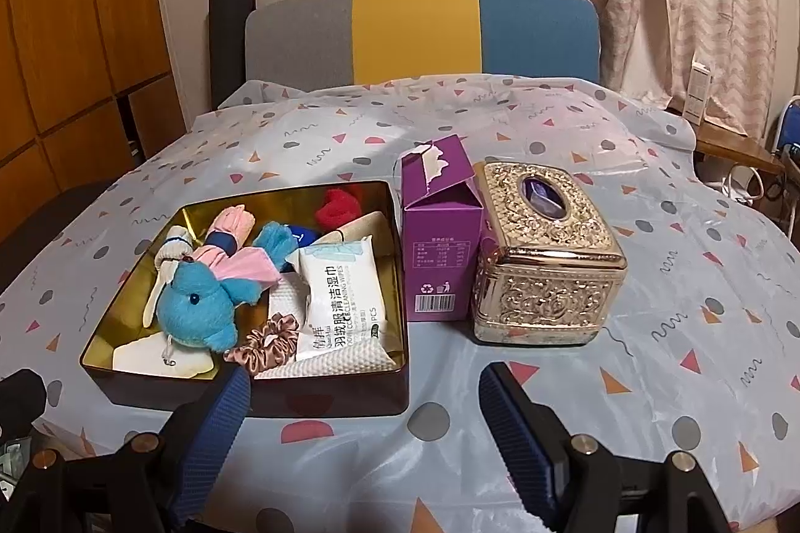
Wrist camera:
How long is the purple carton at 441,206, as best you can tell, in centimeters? 16.1 centimeters
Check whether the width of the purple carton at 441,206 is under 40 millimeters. no
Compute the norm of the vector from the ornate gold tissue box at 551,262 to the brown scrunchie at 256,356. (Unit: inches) 9.1 inches
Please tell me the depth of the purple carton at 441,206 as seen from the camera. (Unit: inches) 10.6 inches
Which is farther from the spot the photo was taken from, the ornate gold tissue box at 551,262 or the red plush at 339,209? the red plush
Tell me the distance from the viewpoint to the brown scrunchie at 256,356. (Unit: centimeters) 27.9 centimeters
